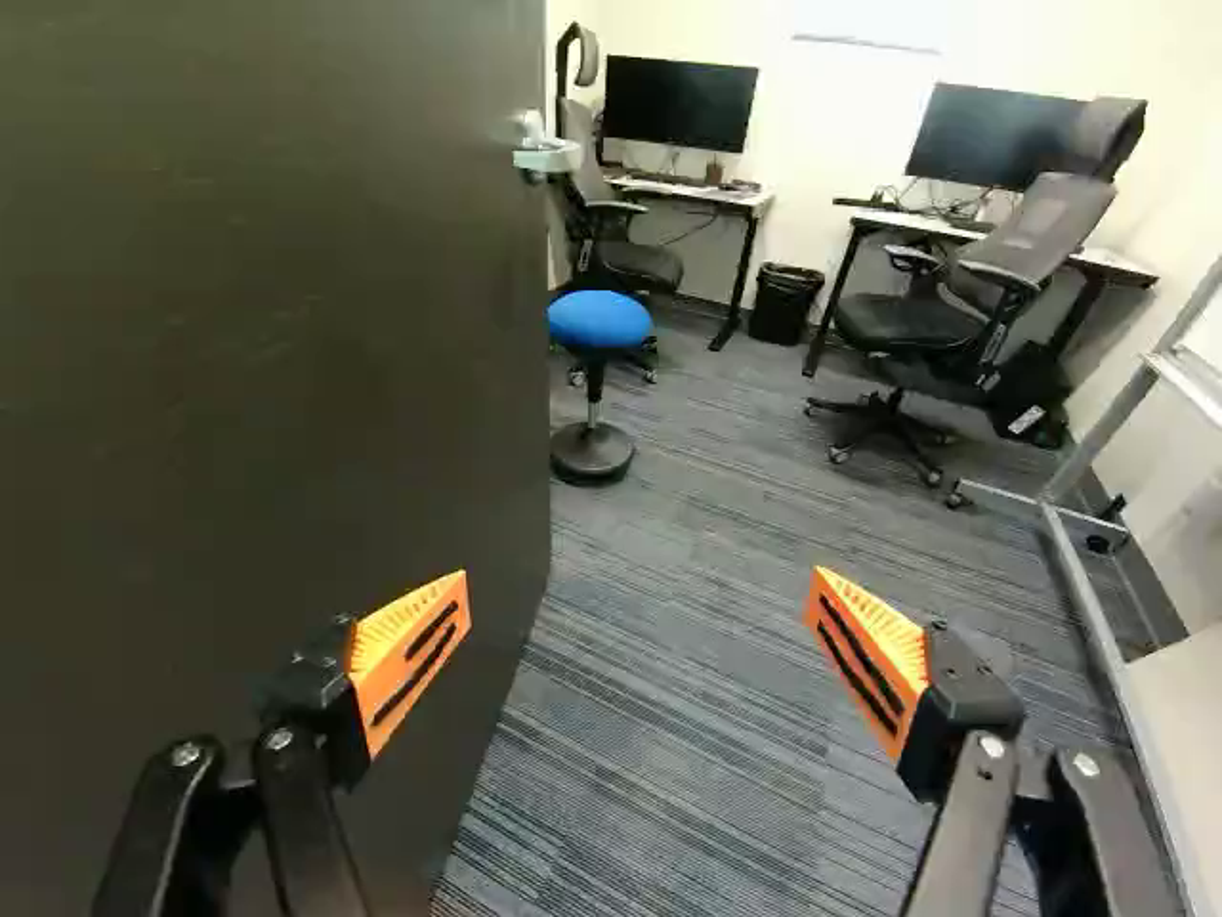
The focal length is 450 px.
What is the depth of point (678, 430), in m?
1.922
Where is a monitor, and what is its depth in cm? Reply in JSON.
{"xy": [680, 104], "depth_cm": 232.7}
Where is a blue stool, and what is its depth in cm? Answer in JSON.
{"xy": [596, 325], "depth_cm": 123.5}
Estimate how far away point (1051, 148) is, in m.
1.828
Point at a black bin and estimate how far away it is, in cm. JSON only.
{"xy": [787, 291], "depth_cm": 261.2}
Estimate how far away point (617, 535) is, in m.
1.418
